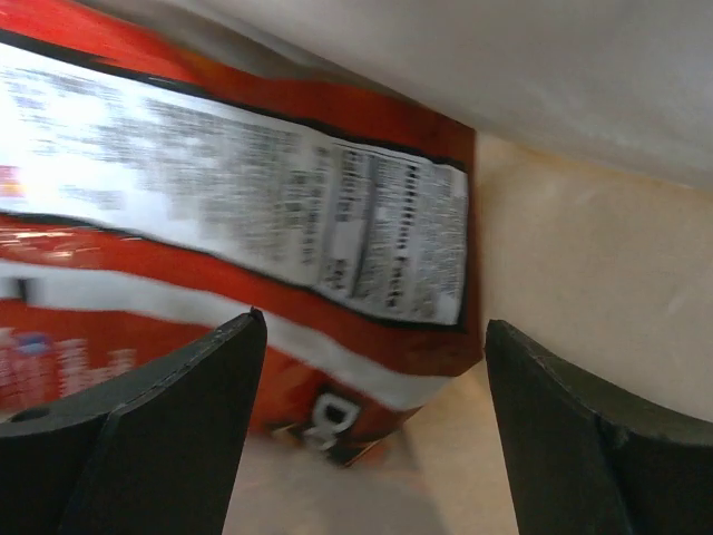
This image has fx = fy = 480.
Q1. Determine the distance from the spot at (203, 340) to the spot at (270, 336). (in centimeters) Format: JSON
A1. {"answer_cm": 4.9}

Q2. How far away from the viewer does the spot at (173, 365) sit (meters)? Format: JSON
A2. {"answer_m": 0.104}

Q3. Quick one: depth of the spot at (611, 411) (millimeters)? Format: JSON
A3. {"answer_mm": 73}

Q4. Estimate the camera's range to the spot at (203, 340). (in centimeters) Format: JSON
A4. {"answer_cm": 12.2}

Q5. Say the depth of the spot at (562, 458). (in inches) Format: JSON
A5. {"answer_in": 3.2}

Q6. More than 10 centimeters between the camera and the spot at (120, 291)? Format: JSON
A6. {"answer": true}

